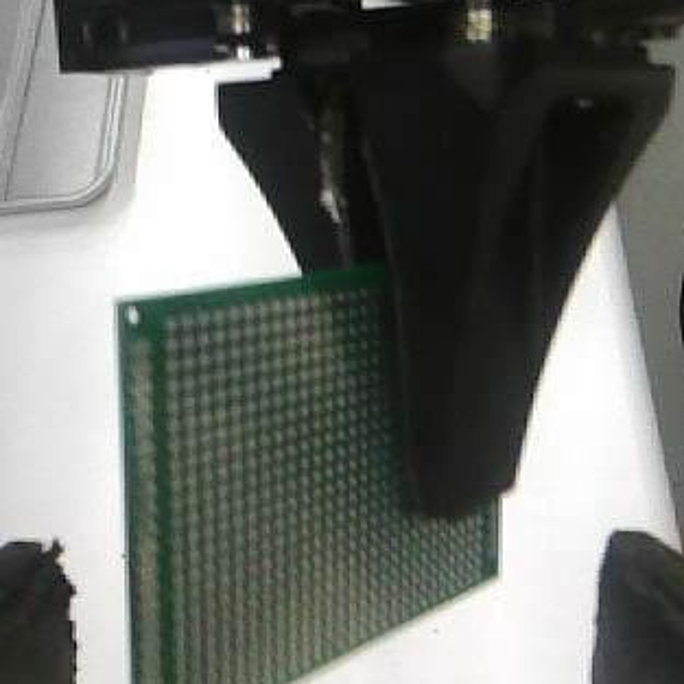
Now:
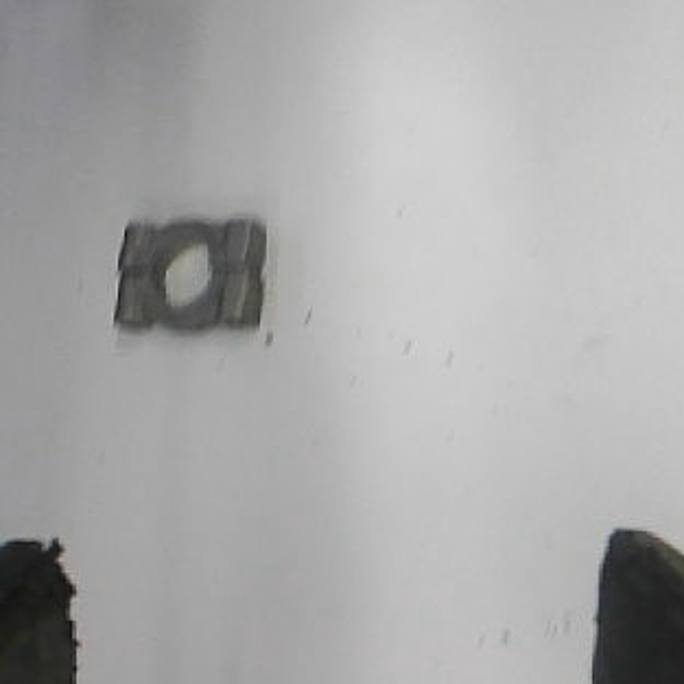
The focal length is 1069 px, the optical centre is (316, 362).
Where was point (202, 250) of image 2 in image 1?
out of view
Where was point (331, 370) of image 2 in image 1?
out of view
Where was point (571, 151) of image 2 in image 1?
hidden
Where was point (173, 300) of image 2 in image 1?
out of view
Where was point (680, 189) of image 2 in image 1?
hidden
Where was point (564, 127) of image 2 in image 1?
hidden
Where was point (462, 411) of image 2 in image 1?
out of view
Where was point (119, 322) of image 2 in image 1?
out of view
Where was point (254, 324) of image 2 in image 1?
out of view
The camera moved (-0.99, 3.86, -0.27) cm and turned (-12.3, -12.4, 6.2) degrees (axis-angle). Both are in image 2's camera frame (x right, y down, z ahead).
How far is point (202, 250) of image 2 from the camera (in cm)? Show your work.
Match in image 1: out of view, so can't triangulate
Depth by eye: about 36.8 cm
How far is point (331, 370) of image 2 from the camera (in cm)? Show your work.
Match in image 1: out of view, so can't triangulate
Depth by eye: about 33.8 cm
